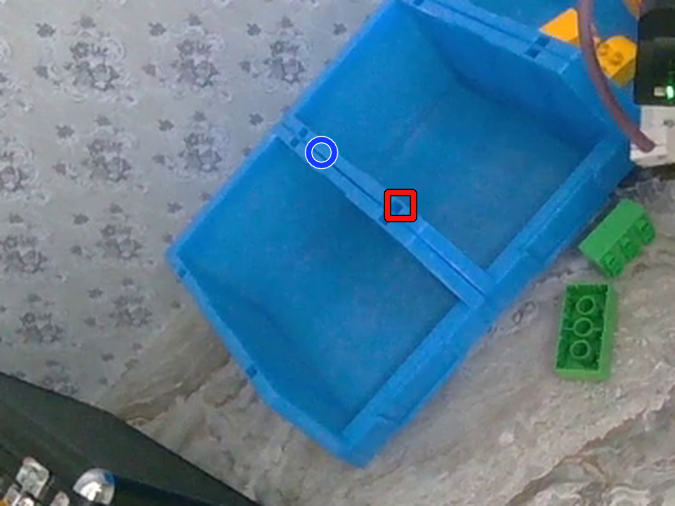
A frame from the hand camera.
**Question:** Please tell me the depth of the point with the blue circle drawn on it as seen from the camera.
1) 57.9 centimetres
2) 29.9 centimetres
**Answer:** 1

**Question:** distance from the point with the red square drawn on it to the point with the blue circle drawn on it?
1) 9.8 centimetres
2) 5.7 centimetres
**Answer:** 1

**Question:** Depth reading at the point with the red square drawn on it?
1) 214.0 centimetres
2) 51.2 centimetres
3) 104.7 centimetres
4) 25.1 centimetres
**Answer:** 2

